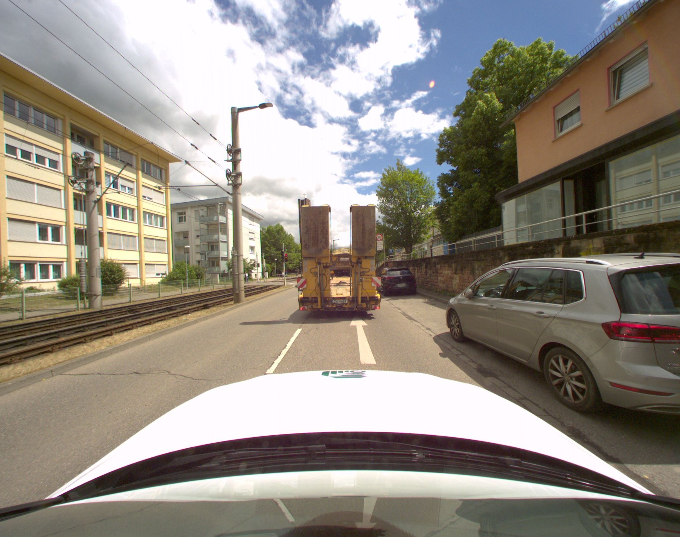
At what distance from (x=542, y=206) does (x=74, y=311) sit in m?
21.0

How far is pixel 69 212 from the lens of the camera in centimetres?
2012

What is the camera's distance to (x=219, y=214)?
45.8 m

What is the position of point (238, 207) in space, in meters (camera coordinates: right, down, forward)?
(-5.00, -2.97, 13.27)

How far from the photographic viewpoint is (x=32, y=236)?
18129 mm

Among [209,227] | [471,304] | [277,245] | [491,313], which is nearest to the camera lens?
[491,313]

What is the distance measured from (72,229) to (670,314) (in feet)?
96.0

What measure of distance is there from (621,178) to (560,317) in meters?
8.23

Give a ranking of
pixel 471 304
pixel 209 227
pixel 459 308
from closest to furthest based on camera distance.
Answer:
pixel 471 304
pixel 459 308
pixel 209 227

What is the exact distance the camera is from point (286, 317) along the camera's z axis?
28.4 feet

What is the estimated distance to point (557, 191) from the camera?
9.87m

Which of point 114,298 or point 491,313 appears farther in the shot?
point 114,298

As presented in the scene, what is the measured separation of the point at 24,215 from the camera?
17665 mm

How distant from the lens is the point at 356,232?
828cm

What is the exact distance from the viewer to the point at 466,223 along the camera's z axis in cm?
1589

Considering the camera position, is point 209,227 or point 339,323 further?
point 209,227

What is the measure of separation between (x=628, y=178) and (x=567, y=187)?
1.93 m

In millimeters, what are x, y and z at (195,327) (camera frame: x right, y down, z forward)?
(-3877, 1554, 7240)

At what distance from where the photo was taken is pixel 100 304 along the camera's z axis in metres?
13.7

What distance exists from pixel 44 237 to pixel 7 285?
27.1 feet

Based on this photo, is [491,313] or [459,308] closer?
[491,313]

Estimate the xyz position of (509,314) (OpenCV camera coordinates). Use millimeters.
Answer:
(2288, 615, 3648)

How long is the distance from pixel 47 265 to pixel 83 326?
16.6 meters
